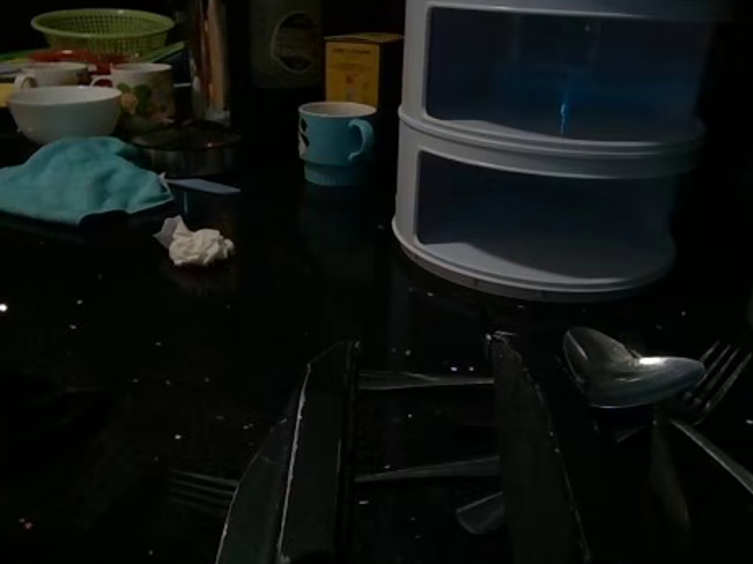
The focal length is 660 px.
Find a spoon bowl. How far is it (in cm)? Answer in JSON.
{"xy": [631, 369], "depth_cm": 34.5}
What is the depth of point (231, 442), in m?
0.312
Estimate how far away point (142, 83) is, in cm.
86.9
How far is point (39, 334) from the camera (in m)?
0.404
